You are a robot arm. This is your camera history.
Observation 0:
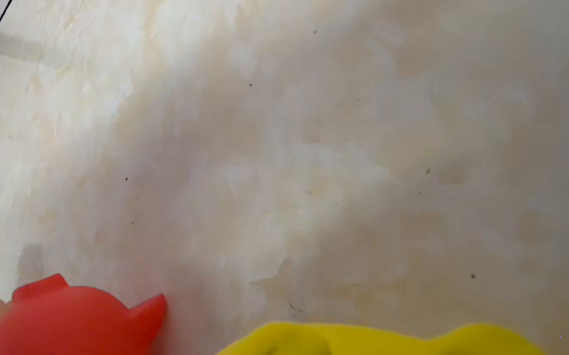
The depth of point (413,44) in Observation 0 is 189 millimeters.
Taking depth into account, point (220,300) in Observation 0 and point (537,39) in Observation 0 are 166 millimeters apart.
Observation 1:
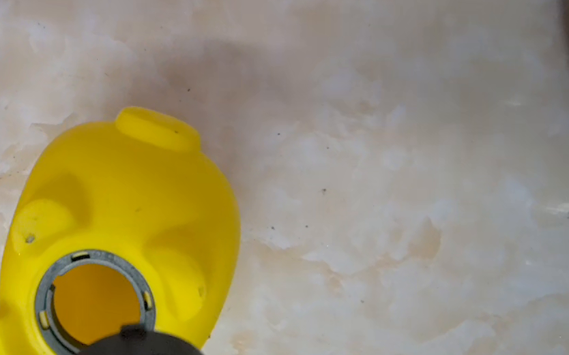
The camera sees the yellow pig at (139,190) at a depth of 164 millimeters.
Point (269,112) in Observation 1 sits 271 millimeters from the camera.
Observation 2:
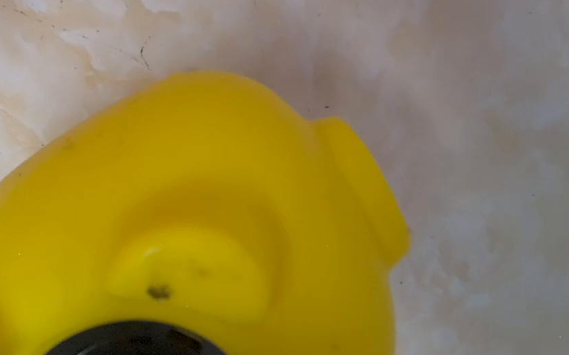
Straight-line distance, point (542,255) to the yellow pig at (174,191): 220 millimeters.
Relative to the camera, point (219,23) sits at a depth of 173 millimeters.
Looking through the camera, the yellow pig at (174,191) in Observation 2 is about 83 millimeters away.
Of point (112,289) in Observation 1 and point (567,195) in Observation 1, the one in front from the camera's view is point (112,289) in Observation 1.
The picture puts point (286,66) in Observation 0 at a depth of 229 millimeters.
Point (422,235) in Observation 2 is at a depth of 231 millimeters.
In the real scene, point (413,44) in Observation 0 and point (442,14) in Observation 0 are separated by 13 millimeters, point to point.
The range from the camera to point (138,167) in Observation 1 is 168 millimeters.
